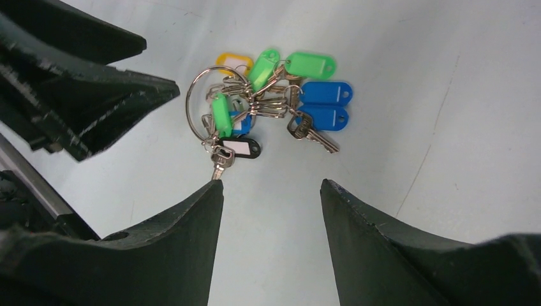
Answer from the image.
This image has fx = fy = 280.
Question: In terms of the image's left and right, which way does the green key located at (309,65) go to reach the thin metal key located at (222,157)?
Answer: left

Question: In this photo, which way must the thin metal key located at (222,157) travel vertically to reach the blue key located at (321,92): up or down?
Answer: up

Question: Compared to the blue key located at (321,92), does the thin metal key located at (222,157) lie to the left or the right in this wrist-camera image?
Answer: left

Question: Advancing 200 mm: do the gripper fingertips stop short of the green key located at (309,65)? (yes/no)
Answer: No

